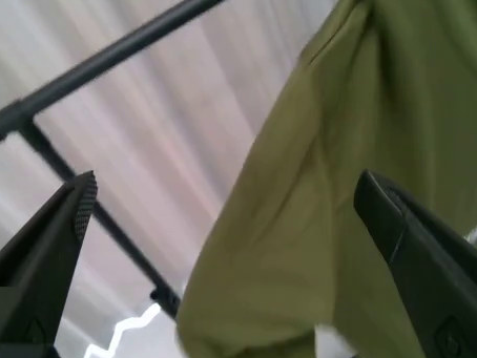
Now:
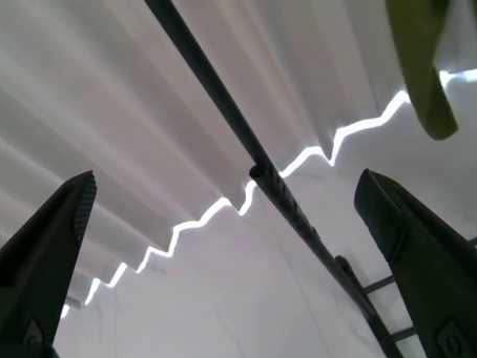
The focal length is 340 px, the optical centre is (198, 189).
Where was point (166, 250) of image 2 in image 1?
[107, 350]
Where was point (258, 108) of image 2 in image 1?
[196, 220]
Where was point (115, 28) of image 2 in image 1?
[72, 153]
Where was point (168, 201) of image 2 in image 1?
[112, 299]
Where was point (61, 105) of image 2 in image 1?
[17, 211]
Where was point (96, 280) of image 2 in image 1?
out of view
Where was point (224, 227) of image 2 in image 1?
[164, 327]
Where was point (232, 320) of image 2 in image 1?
out of view
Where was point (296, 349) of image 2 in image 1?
out of view
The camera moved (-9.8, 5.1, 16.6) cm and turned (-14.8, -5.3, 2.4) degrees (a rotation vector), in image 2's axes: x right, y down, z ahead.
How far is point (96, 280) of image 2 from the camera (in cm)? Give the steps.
Match in image 1: out of view, so can't triangulate
Depth by eye ≈ 162.5 cm
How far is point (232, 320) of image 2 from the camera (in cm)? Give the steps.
Match in image 1: out of view, so can't triangulate
Depth by eye ≈ 118.6 cm
